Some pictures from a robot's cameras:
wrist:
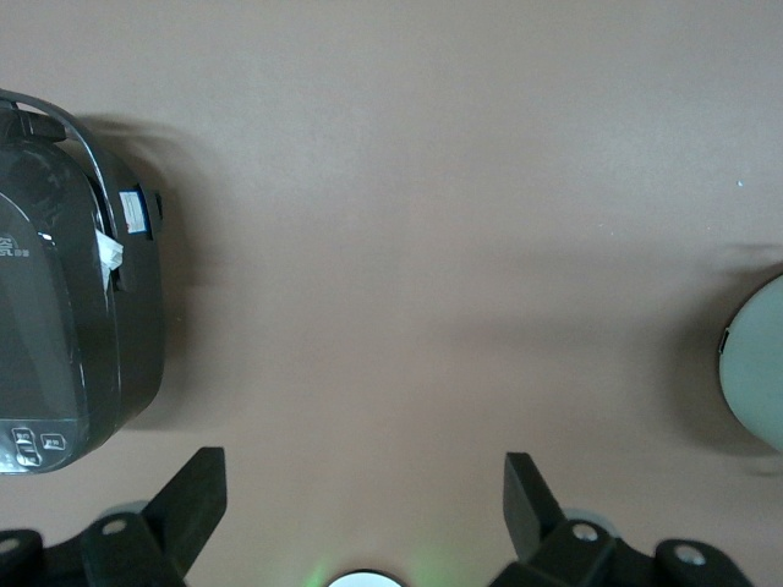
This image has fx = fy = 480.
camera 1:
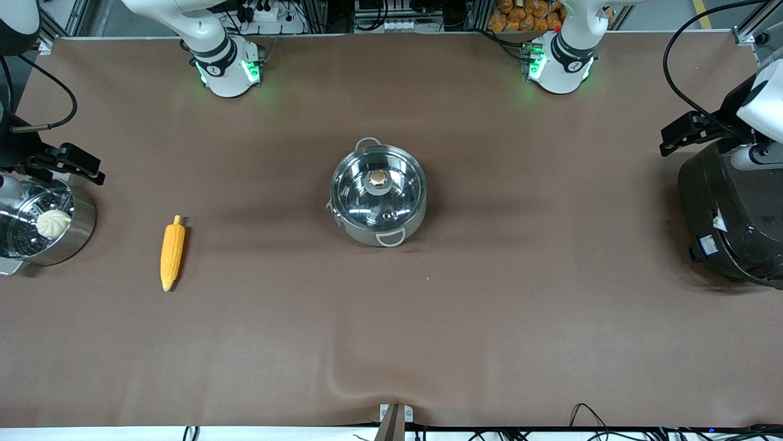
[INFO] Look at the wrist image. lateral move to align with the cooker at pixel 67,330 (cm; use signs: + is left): 29
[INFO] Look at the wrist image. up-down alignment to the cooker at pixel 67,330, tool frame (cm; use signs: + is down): -1
